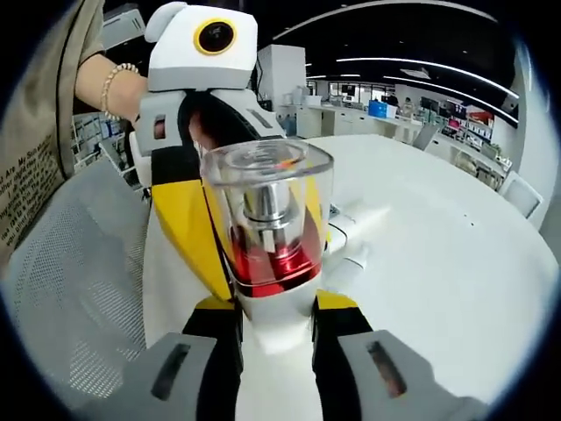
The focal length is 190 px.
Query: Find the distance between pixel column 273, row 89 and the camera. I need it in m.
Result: approximately 3.695 m
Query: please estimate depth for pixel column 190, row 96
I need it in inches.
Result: approximately 4.1 in
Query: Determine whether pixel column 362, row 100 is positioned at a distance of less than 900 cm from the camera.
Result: yes
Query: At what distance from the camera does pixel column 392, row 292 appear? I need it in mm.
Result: approximately 169 mm
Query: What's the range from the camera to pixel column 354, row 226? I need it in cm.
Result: approximately 23.7 cm
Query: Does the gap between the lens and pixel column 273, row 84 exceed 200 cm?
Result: yes
